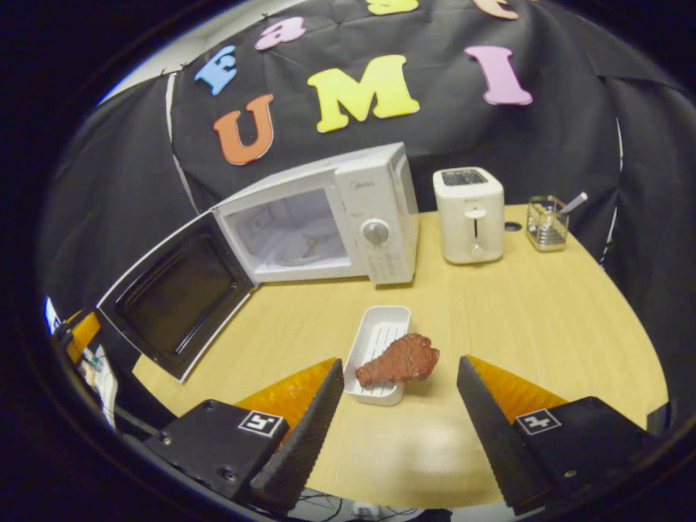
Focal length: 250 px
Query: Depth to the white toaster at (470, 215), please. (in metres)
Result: 0.371 meters
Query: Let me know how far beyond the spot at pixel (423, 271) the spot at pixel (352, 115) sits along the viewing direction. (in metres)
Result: 0.218 meters
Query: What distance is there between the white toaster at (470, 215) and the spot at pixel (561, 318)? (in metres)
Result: 0.252 meters
